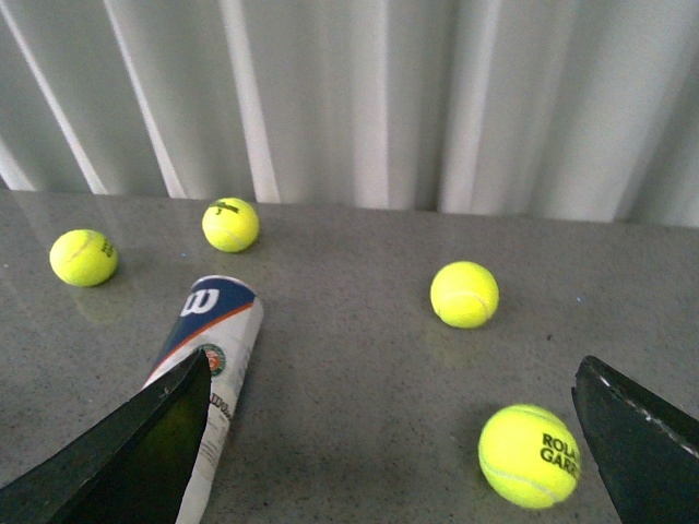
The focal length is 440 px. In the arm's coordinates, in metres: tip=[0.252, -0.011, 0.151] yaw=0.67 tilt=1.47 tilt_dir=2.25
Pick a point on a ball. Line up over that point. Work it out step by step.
Ball: at (529, 455)
Going straight down, the gripper lands: below the image
Gap right in the image ≈ 0.096 m
Gap up in the image ≈ 0.089 m
Image right, in the arm's axes = (cos(yaw), sin(yaw)) = (cos(0.67), sin(0.67)) = (0.784, 0.621)
Image up, in the arm's axes = (-sin(yaw), cos(yaw)) = (-0.621, 0.784)
Move = gap right × image right + gap up × image up = 0.096 × (0.784, 0.621) + 0.089 × (-0.621, 0.784) = (0.020, 0.129) m
Target = tip + move = (0.252, -0.011) + (0.020, 0.129) = (0.272, 0.118) m
Distance to move = √(0.020² + 0.129²) = 0.131 m
Already lined up (within 0.02 m)? 0.131 ≥ 0.02, so no
